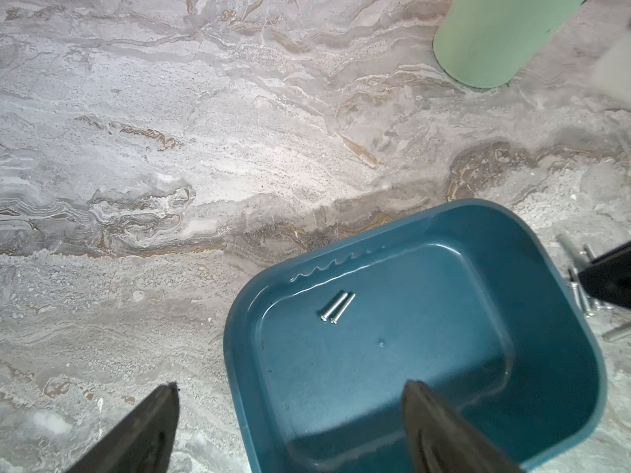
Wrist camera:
Input: the depth at pixel (274, 153)?
Output: Roughly 0.280 m
Input: Find the distance between pixel (332, 212) and the camera.
Output: Roughly 0.270 m
Input: Camera distance of pixel (596, 321)?
Output: Roughly 0.272 m
Input: what is distance between pixel (218, 422) and pixel (55, 270)
Output: Roughly 0.200 m
